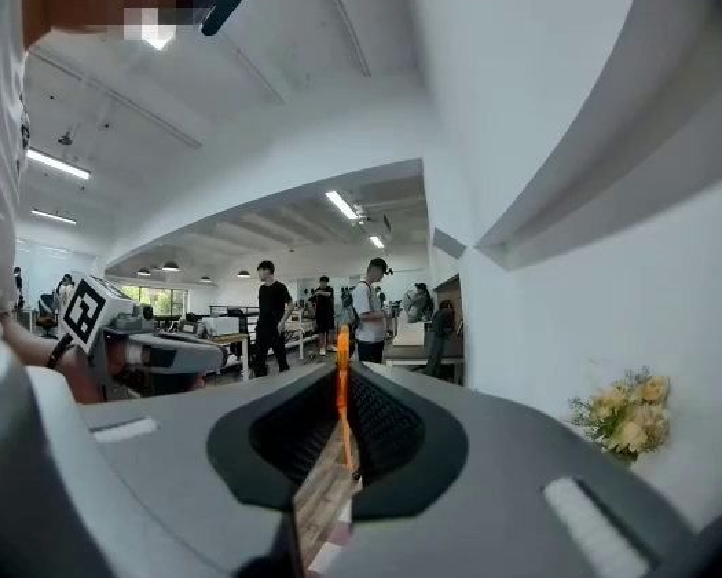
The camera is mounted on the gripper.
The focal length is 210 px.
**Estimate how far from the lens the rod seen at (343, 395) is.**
4.2 in

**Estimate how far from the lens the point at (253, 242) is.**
202.4 in

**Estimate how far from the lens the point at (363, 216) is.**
149.0 in

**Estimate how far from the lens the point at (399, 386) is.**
3.3 in

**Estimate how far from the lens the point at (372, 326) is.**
85.1 in

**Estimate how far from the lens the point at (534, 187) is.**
15.5 in

